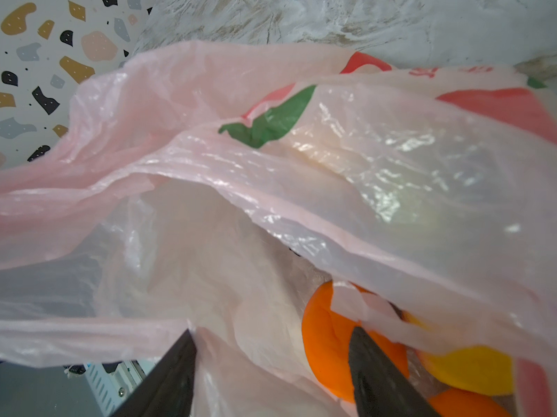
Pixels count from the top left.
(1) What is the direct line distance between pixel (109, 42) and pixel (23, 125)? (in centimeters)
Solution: Going straight from pixel (109, 42) to pixel (23, 125) covers 23.1 centimeters.
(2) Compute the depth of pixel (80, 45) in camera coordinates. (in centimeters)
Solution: The range from the camera to pixel (80, 45) is 45.5 centimeters.
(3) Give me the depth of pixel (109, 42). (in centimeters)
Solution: From where the picture was taken, pixel (109, 42) is about 48.6 centimeters away.
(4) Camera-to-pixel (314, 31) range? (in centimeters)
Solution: Pixel (314, 31) has a depth from the camera of 27.4 centimeters.
